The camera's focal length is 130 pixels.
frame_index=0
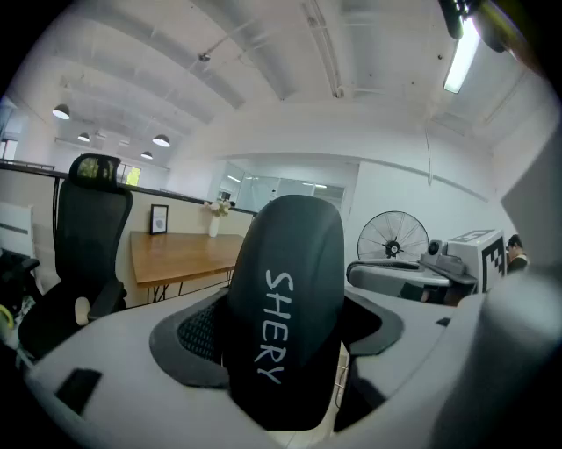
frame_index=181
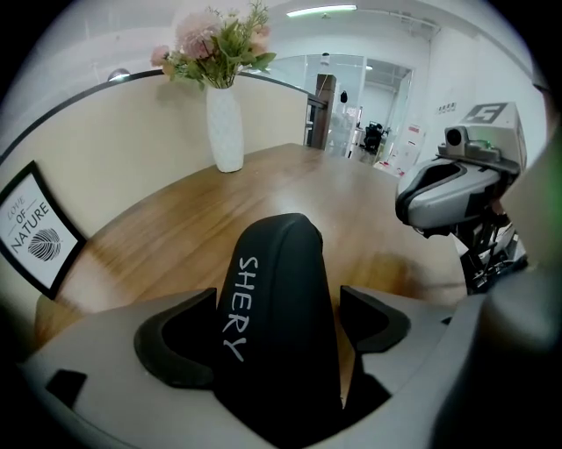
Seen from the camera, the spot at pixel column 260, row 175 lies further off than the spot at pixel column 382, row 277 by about 0.16 metres.
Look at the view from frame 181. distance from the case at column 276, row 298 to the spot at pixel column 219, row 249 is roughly 0.09 metres
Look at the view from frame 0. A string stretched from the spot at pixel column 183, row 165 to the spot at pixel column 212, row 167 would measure 1.63 metres.
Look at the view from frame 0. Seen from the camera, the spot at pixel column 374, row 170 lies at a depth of 1.58 metres.
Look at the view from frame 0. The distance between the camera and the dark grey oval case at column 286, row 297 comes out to 0.07 metres.
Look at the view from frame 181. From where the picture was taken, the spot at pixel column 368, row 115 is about 2.62 metres away.
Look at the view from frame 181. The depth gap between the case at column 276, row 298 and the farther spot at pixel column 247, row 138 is 0.30 metres.
